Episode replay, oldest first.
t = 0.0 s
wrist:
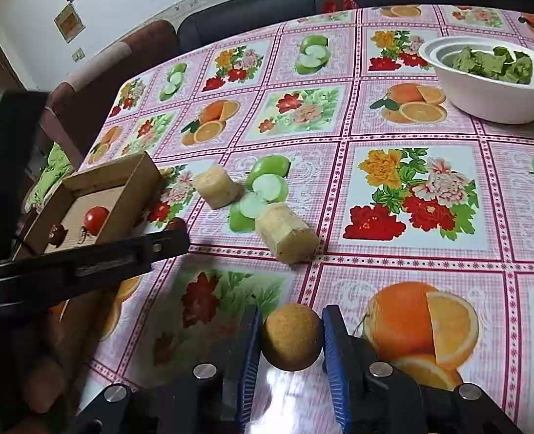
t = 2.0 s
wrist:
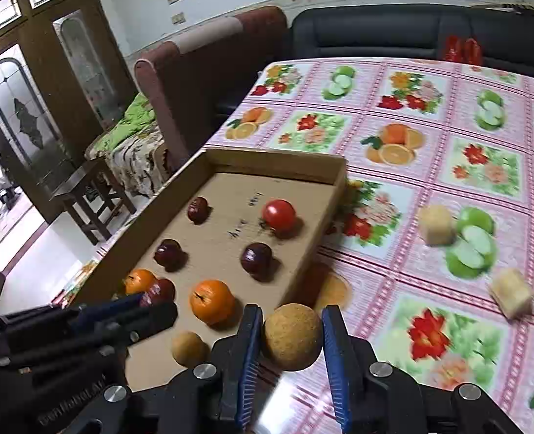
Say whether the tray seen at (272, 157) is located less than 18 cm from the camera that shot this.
nope
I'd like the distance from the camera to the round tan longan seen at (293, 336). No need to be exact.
10 cm
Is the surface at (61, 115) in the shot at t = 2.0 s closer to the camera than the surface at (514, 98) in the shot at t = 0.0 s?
nope
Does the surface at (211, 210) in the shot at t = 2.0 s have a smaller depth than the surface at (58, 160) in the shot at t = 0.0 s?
yep
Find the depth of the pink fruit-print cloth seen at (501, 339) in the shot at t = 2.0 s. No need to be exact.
16 cm
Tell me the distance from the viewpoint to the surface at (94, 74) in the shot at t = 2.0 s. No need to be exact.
251 cm
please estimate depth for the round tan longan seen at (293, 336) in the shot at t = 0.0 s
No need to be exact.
10 cm
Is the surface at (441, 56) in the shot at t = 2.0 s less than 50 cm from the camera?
nope
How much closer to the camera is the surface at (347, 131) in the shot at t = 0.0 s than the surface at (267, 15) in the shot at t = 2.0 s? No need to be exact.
125 cm
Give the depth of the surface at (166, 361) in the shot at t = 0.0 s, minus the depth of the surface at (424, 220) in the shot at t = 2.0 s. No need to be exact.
-6 cm
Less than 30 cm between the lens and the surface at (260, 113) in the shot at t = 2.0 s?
nope
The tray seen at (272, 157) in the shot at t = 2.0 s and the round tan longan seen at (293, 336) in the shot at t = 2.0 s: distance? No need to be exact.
27 cm
